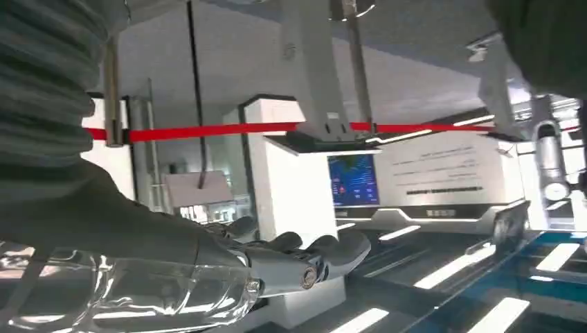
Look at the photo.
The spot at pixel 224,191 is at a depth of 1.6 metres.
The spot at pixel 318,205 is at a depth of 3.8 metres.
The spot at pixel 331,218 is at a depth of 3.9 metres.
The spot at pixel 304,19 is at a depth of 1.3 metres.
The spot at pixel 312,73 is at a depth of 1.3 metres.
